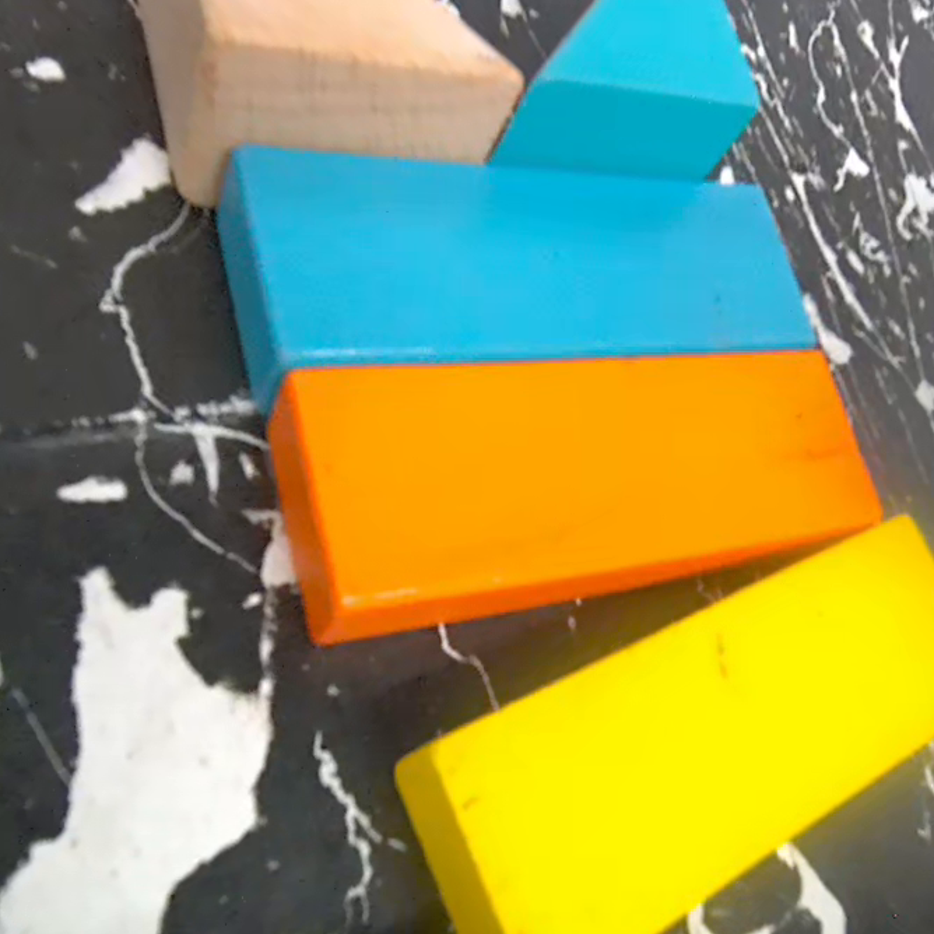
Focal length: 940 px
Q: Edge to edge, how wide is the orange bar @ (x=504, y=485)? Tell me briefly.
A: Something like 3.0 cm.
Q: From the camera, how far is the orange bar @ (x=504, y=485)? Tell me briefly.
A: Estimated at 11.8 cm.
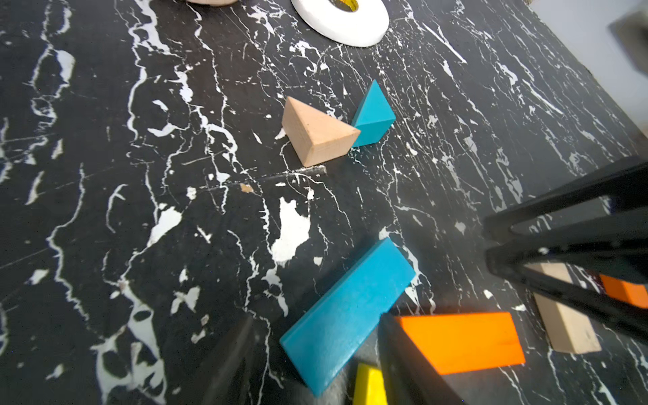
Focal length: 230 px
Q: Edge to edge, how wide is the blue triangle @ (x=374, y=117)? Tell me briefly.
A: Something like 2.9 cm.
Q: From the camera, how far is the plain wood triangle @ (x=325, y=128)? Tell me briefly.
A: Estimated at 15.5 cm.
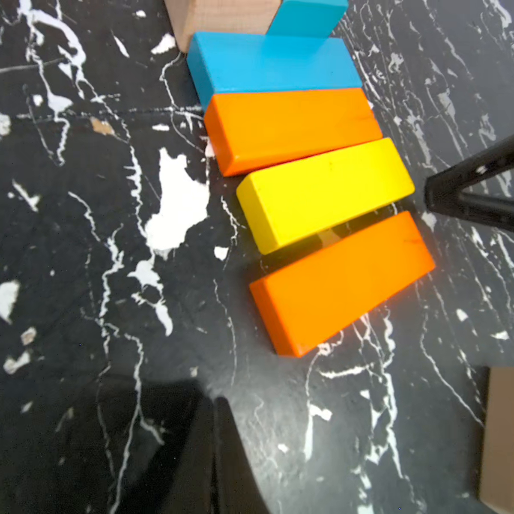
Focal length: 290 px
Q: Edge to edge, how wide is the yellow bar @ (x=302, y=197)? Tell me briefly.
A: Something like 3.0 cm.
Q: From the camera, how far is the orange bar @ (x=319, y=293)? Tell me briefly.
A: Estimated at 11.0 cm.
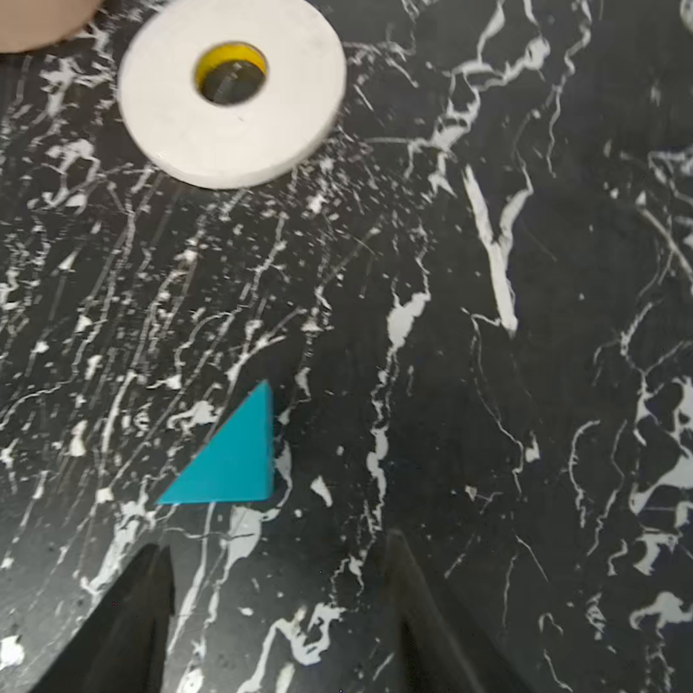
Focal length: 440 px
Q: Edge to edge, how wide is the white tape roll? Tell me briefly.
A: Something like 12.3 cm.
Q: From the camera, how far is the white tape roll? Tell me briefly.
A: Estimated at 22.5 cm.
